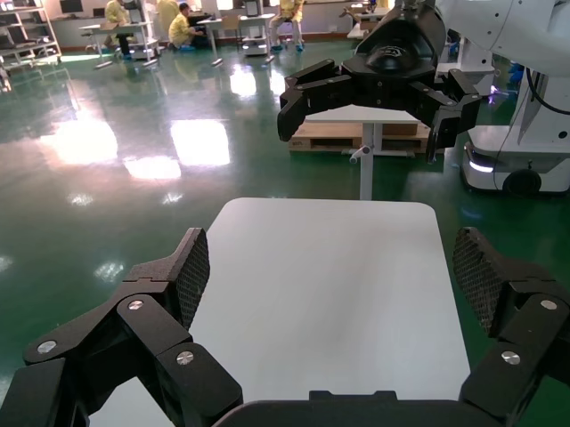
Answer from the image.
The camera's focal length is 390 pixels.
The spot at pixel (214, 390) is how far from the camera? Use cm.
7.9

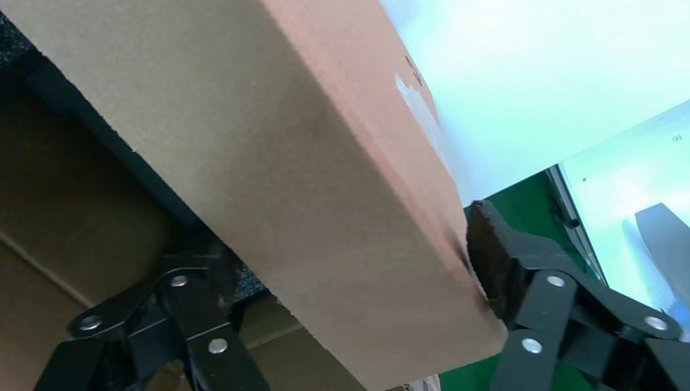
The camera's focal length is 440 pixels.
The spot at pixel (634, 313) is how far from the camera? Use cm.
10.6

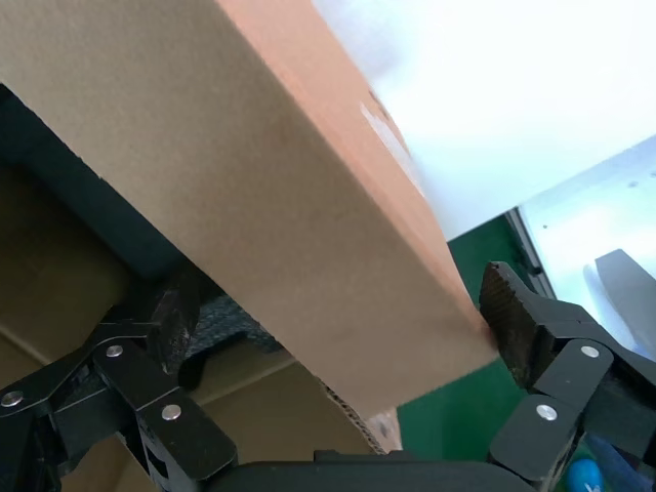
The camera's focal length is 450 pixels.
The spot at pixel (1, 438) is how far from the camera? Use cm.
7.9

